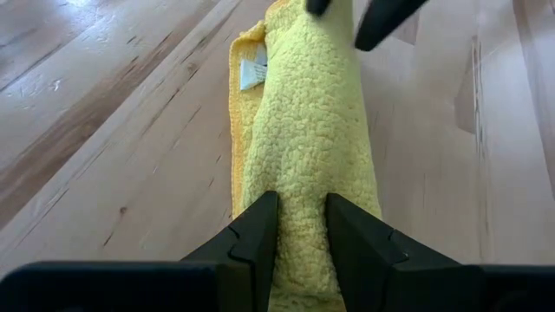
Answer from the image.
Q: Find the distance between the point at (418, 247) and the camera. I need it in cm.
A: 6.6
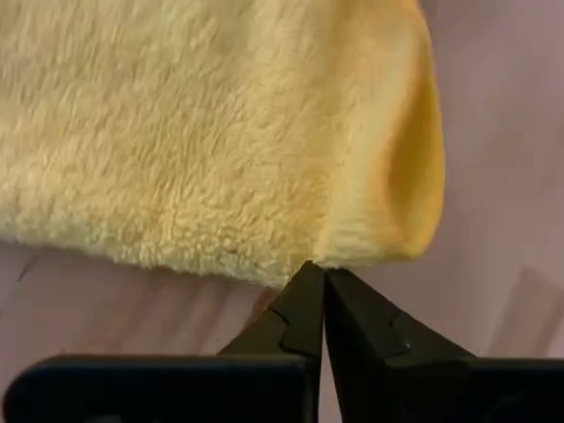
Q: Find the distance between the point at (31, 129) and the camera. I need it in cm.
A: 10.5
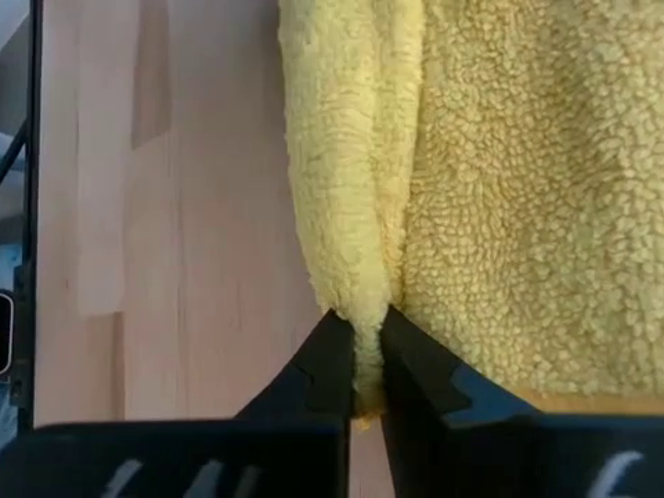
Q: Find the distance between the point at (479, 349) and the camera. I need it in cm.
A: 9.5
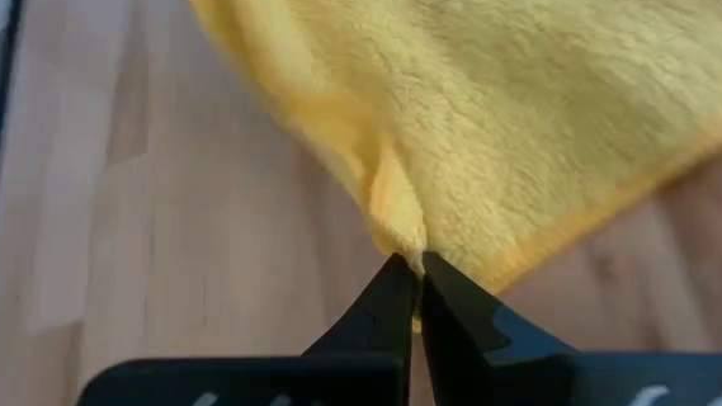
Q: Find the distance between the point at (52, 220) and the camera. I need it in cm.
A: 21.9
